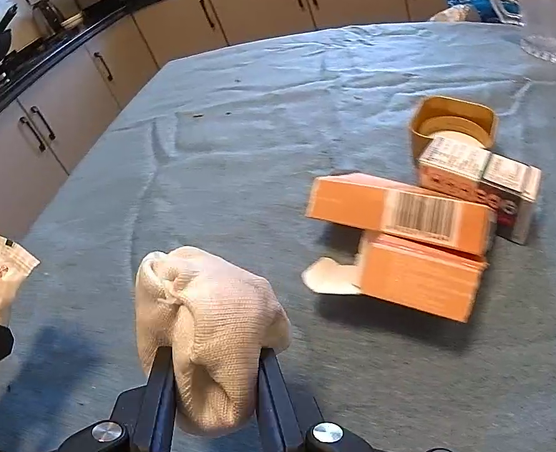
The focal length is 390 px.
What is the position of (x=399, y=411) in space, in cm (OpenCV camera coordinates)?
(5.9, 8.3, 15.6)

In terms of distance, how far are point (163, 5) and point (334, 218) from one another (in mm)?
1523

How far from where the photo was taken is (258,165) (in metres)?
0.32

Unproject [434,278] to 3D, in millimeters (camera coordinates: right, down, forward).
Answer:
(72, 22, 162)

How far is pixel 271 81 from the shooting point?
0.43 m

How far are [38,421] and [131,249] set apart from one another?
146mm

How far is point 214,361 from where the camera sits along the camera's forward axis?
0.10m

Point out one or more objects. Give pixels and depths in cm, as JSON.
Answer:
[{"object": "balled white cloth", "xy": [211, 321], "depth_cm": 10.8}, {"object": "small printed box", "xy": [480, 183], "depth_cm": 20.1}, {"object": "brown tub", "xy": [454, 127], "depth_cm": 27.4}]

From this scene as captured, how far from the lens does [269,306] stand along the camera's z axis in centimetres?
12.3

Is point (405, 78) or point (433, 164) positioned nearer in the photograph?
point (433, 164)

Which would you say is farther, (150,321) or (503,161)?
(503,161)

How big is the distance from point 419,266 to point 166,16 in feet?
5.22

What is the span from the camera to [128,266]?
0.27 meters

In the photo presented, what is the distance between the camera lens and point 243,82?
17.88 inches

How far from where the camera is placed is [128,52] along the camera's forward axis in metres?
1.37

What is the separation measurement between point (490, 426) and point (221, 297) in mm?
137

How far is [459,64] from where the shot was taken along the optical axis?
0.38 meters

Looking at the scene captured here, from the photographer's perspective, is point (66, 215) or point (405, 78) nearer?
point (66, 215)
